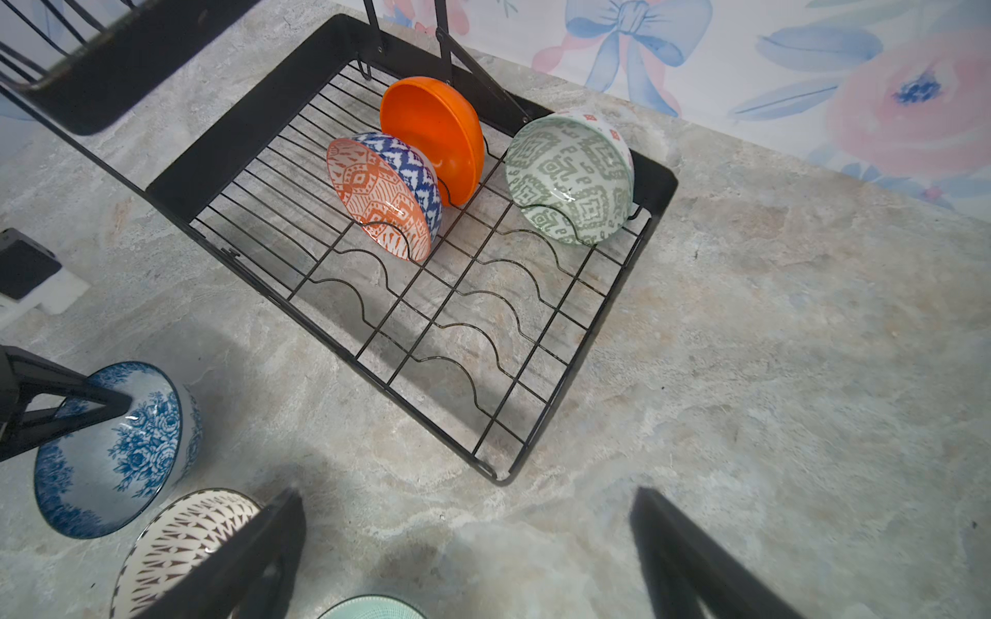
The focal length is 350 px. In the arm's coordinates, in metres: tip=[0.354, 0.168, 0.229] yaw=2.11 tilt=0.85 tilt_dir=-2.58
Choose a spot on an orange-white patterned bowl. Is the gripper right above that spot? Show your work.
Orange-white patterned bowl: at (383, 195)
Spot straight below the gripper: (475, 474)
Error right in the picture ≈ -0.089 m
Error up in the picture ≈ 0.247 m
Picture right, in the arm's axes = (cos(yaw), sin(yaw)) = (cos(2.11), sin(2.11)) = (-0.513, 0.858)
Picture up, in the arm's axes = (-sin(yaw), cos(yaw)) = (-0.858, -0.513)
Move = error right × picture right + error up × picture up = -0.089 × (-0.513, 0.858) + 0.247 × (-0.858, -0.513) = (-0.166, -0.203) m
Goal = tip + move = (0.354, 0.168) + (-0.166, -0.203) = (0.188, -0.035) m
Length of the move = √((-0.166)² + (-0.203)²) = 0.262 m
Lined up (within 0.02 m)? 0.262 ≥ 0.02, so no
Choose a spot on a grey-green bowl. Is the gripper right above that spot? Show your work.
Grey-green bowl: at (571, 177)
Spot straight below the gripper: (475, 474)
Error right in the picture ≈ 0.100 m
Error up in the picture ≈ 0.253 m
Picture right, in the arm's axes = (cos(yaw), sin(yaw)) = (cos(2.11), sin(2.11)) = (-0.513, 0.858)
Picture up, in the arm's axes = (-sin(yaw), cos(yaw)) = (-0.858, -0.513)
Move = error right × picture right + error up × picture up = 0.100 × (-0.513, 0.858) + 0.253 × (-0.858, -0.513) = (-0.268, -0.044) m
Goal = tip + move = (0.354, 0.168) + (-0.268, -0.044) = (0.086, 0.124) m
Length of the move = √((-0.268)² + (-0.044)²) = 0.272 m
Lined up (within 0.02 m)? 0.272 ≥ 0.02, so no
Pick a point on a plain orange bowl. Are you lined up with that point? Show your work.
Plain orange bowl: at (434, 134)
Spot straight below the gripper: (475, 474)
Error right in the picture ≈ -0.034 m
Error up in the picture ≈ 0.280 m
Picture right, in the arm's axes = (cos(yaw), sin(yaw)) = (cos(2.11), sin(2.11)) = (-0.513, 0.858)
Picture up, in the arm's axes = (-sin(yaw), cos(yaw)) = (-0.858, -0.513)
Move = error right × picture right + error up × picture up = -0.034 × (-0.513, 0.858) + 0.280 × (-0.858, -0.513) = (-0.223, -0.173) m
Goal = tip + move = (0.354, 0.168) + (-0.223, -0.173) = (0.131, -0.005) m
Length of the move = √((-0.223)² + (-0.173)²) = 0.282 m
Lined up (within 0.02 m)? 0.282 ≥ 0.02, so no
